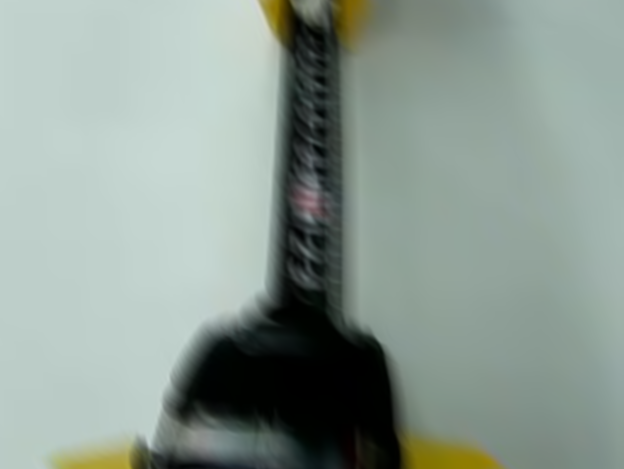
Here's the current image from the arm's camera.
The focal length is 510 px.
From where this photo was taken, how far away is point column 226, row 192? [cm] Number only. 19.8
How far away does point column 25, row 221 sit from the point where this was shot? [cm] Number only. 19.2
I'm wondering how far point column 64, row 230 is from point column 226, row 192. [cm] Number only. 6.9
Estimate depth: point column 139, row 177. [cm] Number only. 20.2
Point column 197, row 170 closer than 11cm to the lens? No
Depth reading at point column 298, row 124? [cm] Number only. 19.9
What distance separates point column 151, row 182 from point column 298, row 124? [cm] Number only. 6.4
